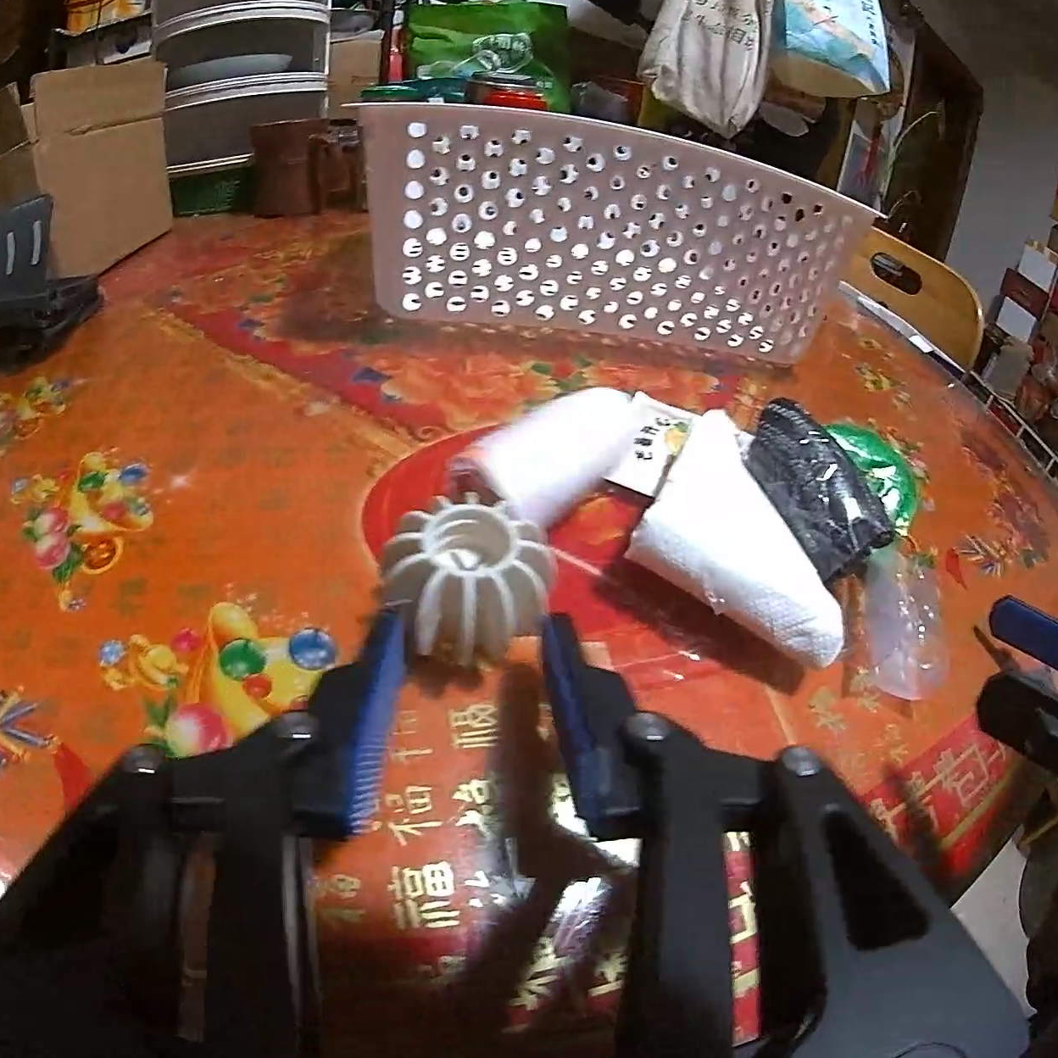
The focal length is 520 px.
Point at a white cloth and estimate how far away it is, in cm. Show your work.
Pixel: (548, 459)
Endpoints: (519, 419), (580, 500)
Size in the image = √((580 − 519)² + (500 − 419)²) = 101 px
Physical size ≈ 3.3 cm
Distance = focal length × physical size ÷ size in the image = 520 × 3.3 ÷ 101 = 17.0 cm
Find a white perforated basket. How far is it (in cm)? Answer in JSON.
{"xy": [524, 218], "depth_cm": 21.9}
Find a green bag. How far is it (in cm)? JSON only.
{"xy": [439, 53], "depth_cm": 85.1}
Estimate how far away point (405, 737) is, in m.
0.118
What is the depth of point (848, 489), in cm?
14.1
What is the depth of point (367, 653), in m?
0.105
